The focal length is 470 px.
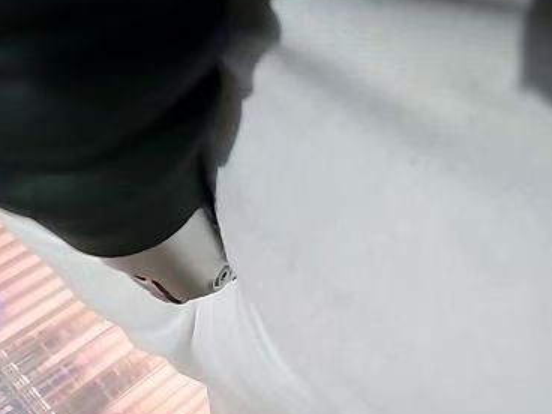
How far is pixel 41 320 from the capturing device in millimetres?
939

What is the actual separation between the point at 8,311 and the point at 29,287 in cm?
5.8

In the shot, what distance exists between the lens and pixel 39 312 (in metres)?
0.941

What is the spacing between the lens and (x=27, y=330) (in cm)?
92.5

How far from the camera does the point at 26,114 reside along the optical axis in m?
0.073

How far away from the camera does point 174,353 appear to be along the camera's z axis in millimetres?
148

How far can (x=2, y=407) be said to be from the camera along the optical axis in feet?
2.867

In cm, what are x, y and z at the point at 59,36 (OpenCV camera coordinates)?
(-2.9, -2.3, 6.9)

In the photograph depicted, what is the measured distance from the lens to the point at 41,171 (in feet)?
0.280

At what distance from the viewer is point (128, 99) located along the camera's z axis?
0.078 metres

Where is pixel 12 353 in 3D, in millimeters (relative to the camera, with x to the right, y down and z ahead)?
(-508, 283, 904)

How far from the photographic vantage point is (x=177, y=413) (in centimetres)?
102.3

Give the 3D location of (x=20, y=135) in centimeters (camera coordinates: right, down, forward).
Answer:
(-3.9, -1.1, 7.6)

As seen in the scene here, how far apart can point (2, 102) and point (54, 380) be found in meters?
1.011
